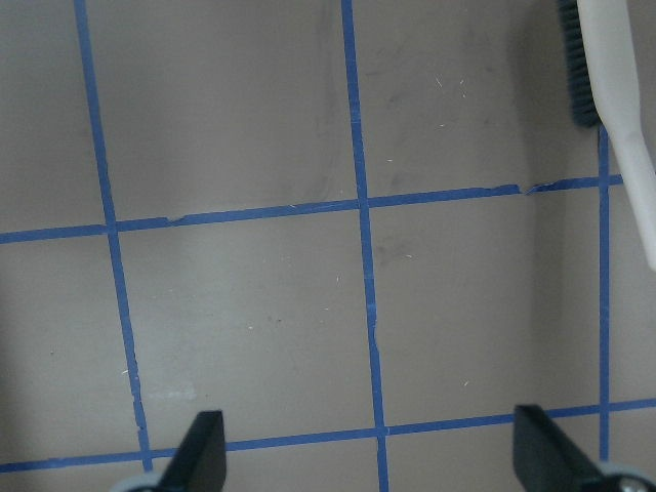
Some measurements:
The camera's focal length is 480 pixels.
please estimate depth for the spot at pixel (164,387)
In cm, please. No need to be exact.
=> 48 cm
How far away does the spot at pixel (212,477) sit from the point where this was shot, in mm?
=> 132 mm
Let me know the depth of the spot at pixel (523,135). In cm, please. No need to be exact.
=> 46 cm
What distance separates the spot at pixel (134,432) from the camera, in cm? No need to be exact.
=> 49 cm
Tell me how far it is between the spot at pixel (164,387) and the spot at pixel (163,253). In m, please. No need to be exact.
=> 0.14 m
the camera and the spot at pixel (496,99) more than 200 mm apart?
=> yes
